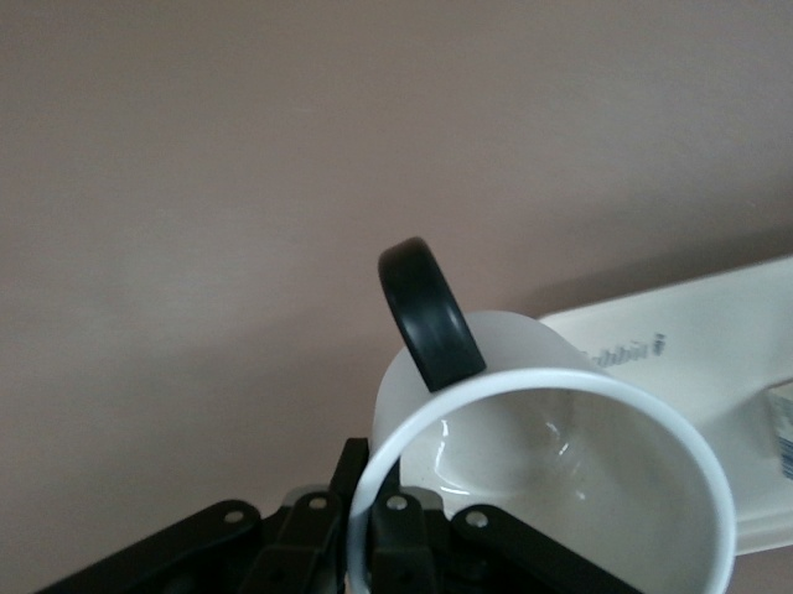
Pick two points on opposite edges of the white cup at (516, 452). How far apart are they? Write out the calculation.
Real size ≈ 8.3 cm
Edge pixels: (373, 452), (711, 452)
Size in the image = 711 - 373 = 338 px
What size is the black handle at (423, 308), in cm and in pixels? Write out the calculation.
Real size ≈ 3.7 cm
Edge pixels: (393, 247), (459, 379)
Size in the image = √((459 - 393)² + (379 - 247)²) = 148 px
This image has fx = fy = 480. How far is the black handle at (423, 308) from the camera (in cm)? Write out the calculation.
Distance = focal length × real size / size in the image = 480 × 3.7 / 148 = 12.0 cm
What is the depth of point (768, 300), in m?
0.358
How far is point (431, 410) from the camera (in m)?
0.113
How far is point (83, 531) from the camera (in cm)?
40.1
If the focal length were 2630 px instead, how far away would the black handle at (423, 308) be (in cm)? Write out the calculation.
Distance = focal length × real size / size in the image = 2630 × 3.7 / 148 = 65.8 cm
